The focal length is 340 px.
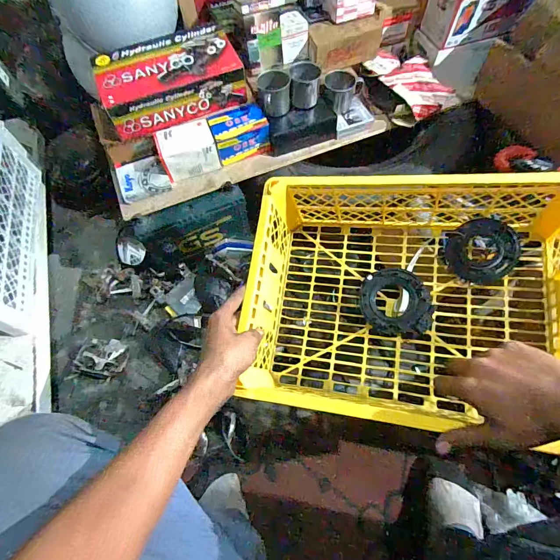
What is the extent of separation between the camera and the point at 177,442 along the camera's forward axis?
34.6cm

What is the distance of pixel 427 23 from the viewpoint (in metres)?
0.715

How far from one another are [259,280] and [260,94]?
410 mm

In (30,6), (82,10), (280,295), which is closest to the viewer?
(280,295)

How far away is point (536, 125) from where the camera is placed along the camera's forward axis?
67.4 cm

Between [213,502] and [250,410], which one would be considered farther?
[250,410]

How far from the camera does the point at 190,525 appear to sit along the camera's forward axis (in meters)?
0.388

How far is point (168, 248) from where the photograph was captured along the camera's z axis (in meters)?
0.764

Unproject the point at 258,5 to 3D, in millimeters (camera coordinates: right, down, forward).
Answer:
(-40, -506, 634)

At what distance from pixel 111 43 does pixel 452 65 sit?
0.716 metres

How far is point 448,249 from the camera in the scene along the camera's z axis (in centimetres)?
54.0

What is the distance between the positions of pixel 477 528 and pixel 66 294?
99.2 cm

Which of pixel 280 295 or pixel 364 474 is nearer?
pixel 280 295

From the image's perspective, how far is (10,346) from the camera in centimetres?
64.1

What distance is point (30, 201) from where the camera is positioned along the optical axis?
766mm

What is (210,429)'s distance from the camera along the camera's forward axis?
2.269ft

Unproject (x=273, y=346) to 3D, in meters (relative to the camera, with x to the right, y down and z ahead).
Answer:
(-0.010, 0.109, 0.565)

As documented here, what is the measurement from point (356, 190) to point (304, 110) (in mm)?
302

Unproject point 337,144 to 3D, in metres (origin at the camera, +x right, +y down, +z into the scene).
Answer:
(0.125, -0.294, 0.747)

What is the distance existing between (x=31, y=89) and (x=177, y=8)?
0.430m

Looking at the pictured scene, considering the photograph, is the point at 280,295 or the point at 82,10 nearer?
the point at 280,295

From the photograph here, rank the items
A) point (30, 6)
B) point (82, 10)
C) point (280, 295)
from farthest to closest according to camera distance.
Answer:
1. point (30, 6)
2. point (82, 10)
3. point (280, 295)

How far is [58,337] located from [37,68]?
2.168 ft
